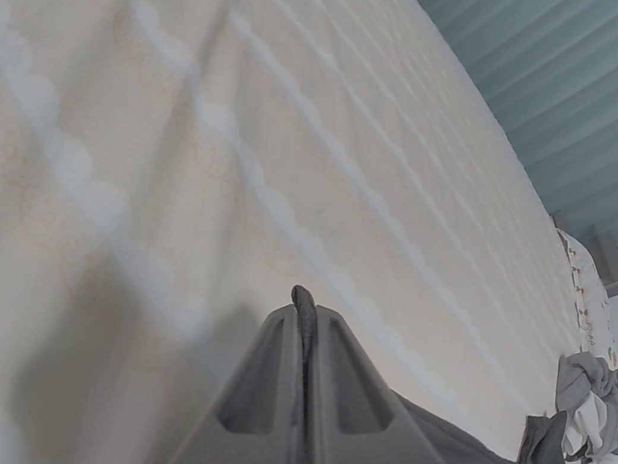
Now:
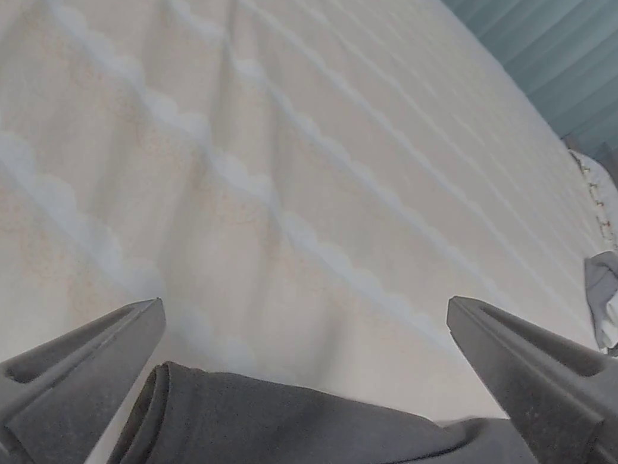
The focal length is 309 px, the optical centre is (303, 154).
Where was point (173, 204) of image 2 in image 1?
[52, 323]
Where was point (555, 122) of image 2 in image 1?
[547, 197]
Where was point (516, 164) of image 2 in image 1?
[510, 251]
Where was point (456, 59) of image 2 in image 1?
[466, 124]
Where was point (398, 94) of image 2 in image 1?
[401, 167]
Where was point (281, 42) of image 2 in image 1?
[271, 84]
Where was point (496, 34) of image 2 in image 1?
[504, 99]
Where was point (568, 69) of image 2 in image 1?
[571, 146]
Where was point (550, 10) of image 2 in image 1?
[563, 84]
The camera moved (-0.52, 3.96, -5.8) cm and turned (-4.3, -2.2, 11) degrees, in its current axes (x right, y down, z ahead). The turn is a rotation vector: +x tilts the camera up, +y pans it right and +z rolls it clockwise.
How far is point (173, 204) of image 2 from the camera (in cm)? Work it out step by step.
In image 1: (52, 323)
Lens distortion: too large to triangulate
Depth by eye ≈ 14.1 cm
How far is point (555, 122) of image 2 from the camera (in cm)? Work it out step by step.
In image 1: (547, 197)
Lens distortion: too large to triangulate
Depth by eye ≈ 134.0 cm
